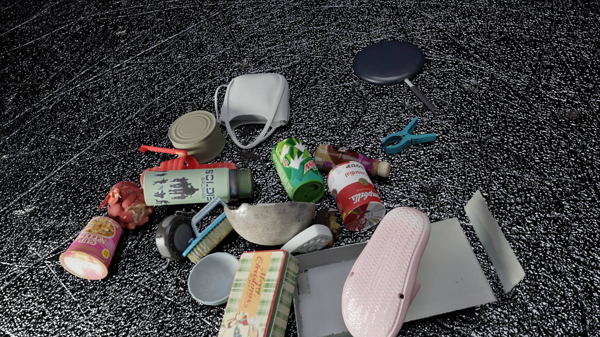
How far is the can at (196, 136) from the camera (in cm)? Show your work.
Edges: (185, 113), (209, 162)
Real size ~ 13.7 cm
Size in pixels = sqrt((209 - 185)**2 + (162 - 113)**2) = 55 px
Focal length ~ 430 px
Distance from the camera = focal length * real size / size in pixels = 430 * 13.7 / 55 = 107.1 cm
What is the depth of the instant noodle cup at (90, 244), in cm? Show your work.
Edges: (118, 223), (74, 275)
Real size ~ 14.4 cm
Size in pixels = sqrt((118 - 74)**2 + (275 - 223)**2) = 68 px
Distance from the camera = focal length * real size / size in pixels = 430 * 14.4 / 68 = 91.1 cm
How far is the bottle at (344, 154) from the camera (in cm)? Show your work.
Edges: (314, 155), (390, 169)
Real size ~ 17.1 cm
Size in pixels = sqrt((390 - 314)**2 + (169 - 155)**2) = 77 px
Distance from the camera = focal length * real size / size in pixels = 430 * 17.1 / 77 = 95.5 cm
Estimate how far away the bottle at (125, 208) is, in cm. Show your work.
Edges: (110, 190), (148, 220)
Real size ~ 11.0 cm
Size in pixels = sqrt((148 - 110)**2 + (220 - 190)**2) = 48 px
Distance from the camera = focal length * real size / size in pixels = 430 * 11.0 / 48 = 98.5 cm
